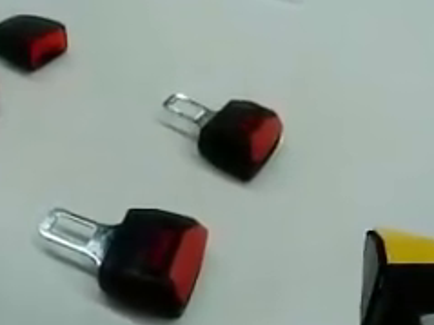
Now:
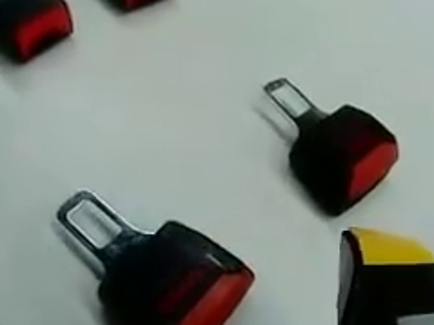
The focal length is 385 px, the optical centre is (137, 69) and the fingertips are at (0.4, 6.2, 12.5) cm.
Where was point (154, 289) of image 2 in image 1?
[139, 259]
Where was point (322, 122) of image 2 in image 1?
[215, 118]
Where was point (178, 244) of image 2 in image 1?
[144, 220]
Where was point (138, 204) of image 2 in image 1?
[97, 209]
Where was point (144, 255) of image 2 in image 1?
[122, 238]
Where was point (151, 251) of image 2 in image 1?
[126, 234]
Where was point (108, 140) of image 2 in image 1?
[54, 169]
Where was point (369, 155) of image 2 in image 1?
[259, 129]
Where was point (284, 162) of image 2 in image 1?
[194, 152]
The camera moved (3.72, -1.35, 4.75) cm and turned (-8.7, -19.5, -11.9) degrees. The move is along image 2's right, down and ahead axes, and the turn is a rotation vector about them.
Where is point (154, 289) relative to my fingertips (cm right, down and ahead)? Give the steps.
In image 1: (139, 259)
Lens distortion: too large to triangulate
Depth ~ 12.1 cm
Right of the camera ~ 0.6 cm
Down from the camera ~ 7.9 cm
Offset = (right, down, depth) - fingertips = (0.6, 7.9, 12.1) - (0.4, 6.2, 12.5) = (0.2, 1.7, -0.4) cm
Between the fingers? maybe
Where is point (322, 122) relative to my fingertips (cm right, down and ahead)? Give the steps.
In image 1: (215, 118)
Lens distortion: too large to triangulate
Depth ~ 17.8 cm
Right of the camera ~ 9.4 cm
Down from the camera ~ 2.7 cm
Offset = (right, down, depth) - fingertips = (9.4, 2.7, 17.8) - (0.4, 6.2, 12.5) = (9.0, -3.5, 5.3) cm
Between the fingers? no
